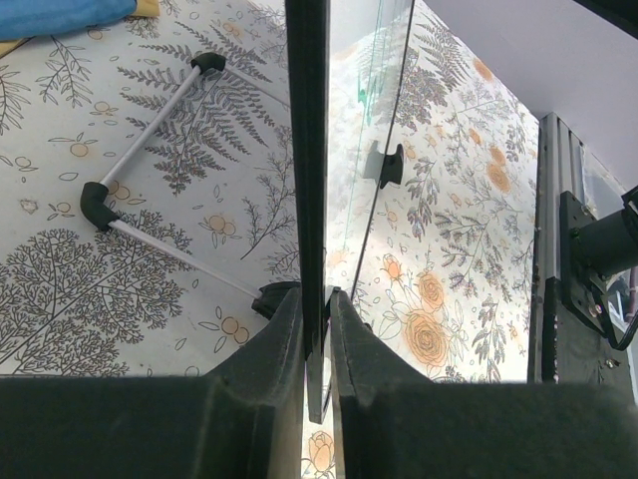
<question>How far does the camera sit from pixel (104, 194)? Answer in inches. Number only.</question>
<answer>8.5</answer>
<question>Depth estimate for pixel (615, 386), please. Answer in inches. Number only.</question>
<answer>15.9</answer>
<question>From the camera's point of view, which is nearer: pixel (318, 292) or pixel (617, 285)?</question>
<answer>pixel (318, 292)</answer>
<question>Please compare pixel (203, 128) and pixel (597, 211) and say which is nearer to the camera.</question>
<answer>pixel (203, 128)</answer>
